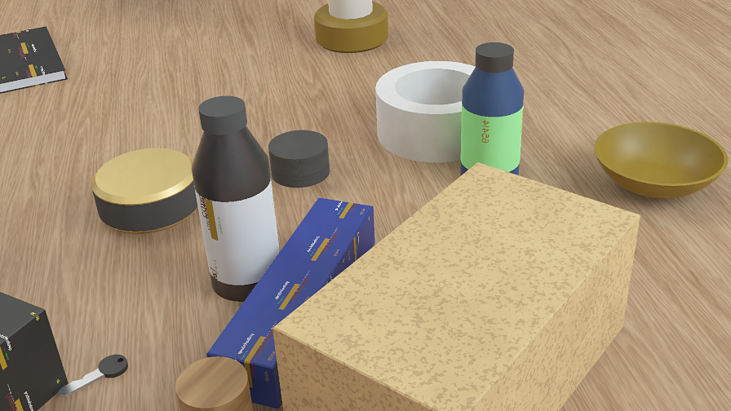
The z-distance from the camera to the can at [145, 191] is 685 mm.
The camera sees the surface at [135, 157] at a depth of 730 mm.
The cylinder at [299, 158] lies at roughly 731 mm from the camera.
Seen from the camera, the key at [104, 370] lies at a depth of 562 mm.
The distance from the key at [104, 370] to the can at [145, 191] is 170 mm.
The camera's distance to the surface at [383, 377] comes out to 423 mm.
Between the surface at [351, 228] and the surface at [81, 7], the one that comes first in depth is the surface at [351, 228].
In this photo, of the surface at [640, 15] and the surface at [257, 322], the more distant one is the surface at [640, 15].
